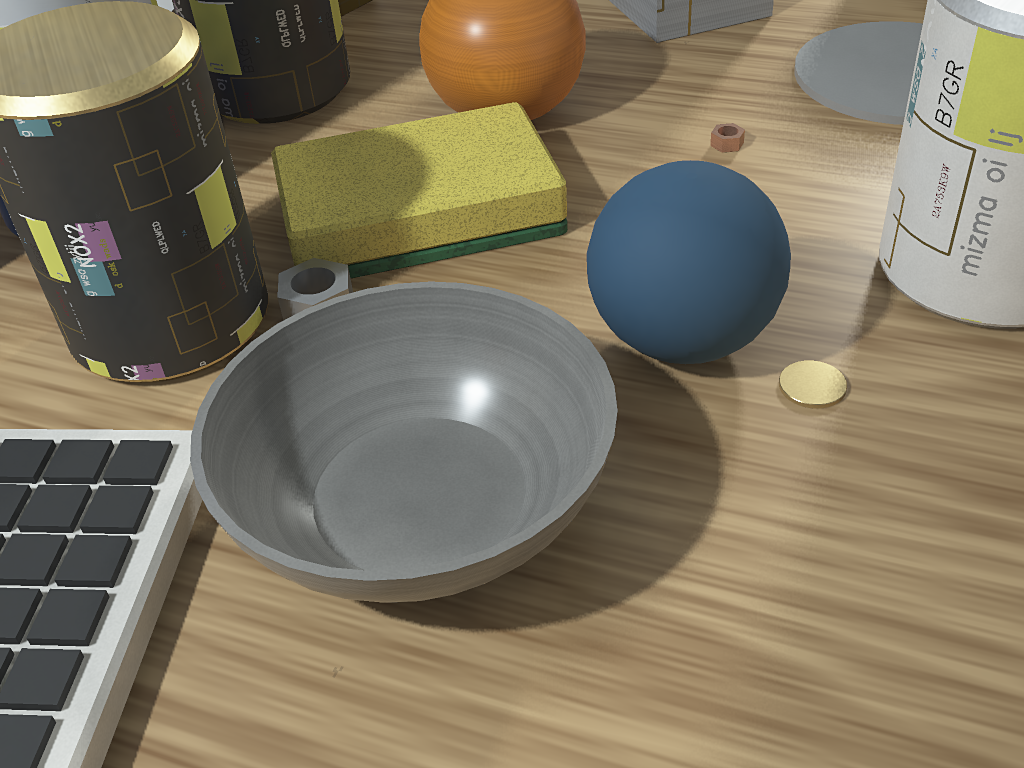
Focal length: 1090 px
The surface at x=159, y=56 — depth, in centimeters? Around 32.6cm.
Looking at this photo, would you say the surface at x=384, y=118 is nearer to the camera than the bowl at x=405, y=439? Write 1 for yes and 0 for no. 0
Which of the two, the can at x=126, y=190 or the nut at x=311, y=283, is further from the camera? The nut, I'd say.
